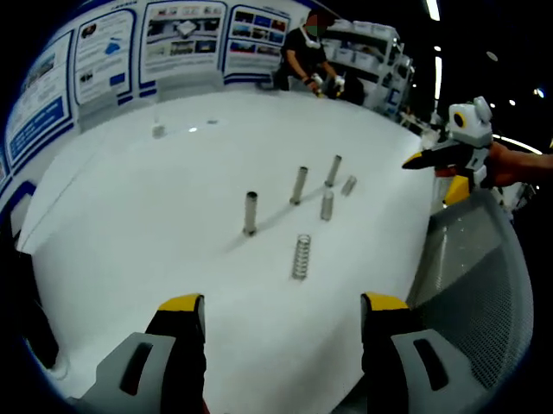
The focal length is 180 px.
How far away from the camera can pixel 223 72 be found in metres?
1.698

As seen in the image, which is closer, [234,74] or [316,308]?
[316,308]

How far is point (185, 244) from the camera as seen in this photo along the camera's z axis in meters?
0.189

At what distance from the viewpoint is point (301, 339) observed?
0.137 meters

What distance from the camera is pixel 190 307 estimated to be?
0.259 ft

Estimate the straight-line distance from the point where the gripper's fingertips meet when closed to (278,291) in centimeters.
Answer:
5.8

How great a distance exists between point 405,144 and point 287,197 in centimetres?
86.3

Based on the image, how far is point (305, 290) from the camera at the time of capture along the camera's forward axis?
17.4cm

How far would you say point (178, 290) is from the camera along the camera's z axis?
150mm

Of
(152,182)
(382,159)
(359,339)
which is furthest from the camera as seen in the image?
(382,159)

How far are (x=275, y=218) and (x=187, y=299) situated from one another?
0.545 ft

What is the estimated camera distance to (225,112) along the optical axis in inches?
22.23

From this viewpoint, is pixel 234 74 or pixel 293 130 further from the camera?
pixel 234 74

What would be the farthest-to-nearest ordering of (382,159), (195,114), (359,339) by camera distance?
(195,114)
(382,159)
(359,339)

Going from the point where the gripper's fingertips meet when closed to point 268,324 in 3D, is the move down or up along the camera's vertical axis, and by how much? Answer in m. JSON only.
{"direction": "down", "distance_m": 0.045}

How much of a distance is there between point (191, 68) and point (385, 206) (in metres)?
2.269

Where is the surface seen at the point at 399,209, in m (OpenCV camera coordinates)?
(0.235, -0.004, 0.304)

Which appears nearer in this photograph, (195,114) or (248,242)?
(248,242)

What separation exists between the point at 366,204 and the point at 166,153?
406 millimetres

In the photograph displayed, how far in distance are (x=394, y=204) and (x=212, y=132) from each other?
0.456 m

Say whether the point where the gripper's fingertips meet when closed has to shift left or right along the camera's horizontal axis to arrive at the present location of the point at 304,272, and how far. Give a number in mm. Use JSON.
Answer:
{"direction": "right", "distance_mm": 23}

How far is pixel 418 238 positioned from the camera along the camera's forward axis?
253 mm

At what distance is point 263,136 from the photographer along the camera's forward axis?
42.9 cm

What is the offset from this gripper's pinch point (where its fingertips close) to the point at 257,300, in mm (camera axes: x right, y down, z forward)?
(-24, 27, 45)

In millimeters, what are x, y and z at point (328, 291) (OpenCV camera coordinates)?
(52, 85, 176)

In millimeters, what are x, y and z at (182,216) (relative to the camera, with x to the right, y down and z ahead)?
(-127, 6, 217)

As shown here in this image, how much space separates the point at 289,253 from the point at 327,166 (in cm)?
23.0
